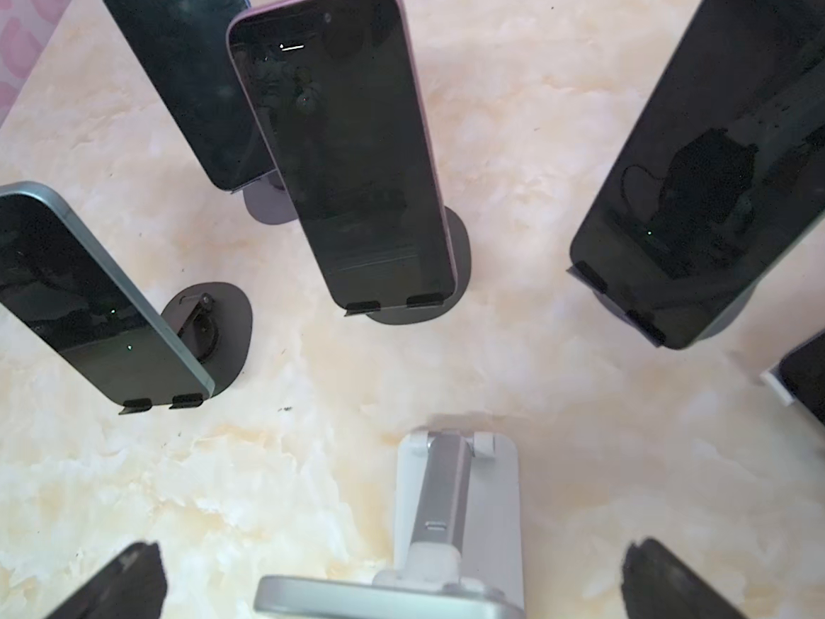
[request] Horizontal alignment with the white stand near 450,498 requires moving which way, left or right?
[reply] Right
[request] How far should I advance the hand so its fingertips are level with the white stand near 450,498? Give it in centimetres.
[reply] 9.0 centimetres
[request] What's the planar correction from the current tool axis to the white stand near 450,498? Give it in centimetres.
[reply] Right 2.9 centimetres / down 8.3 centimetres
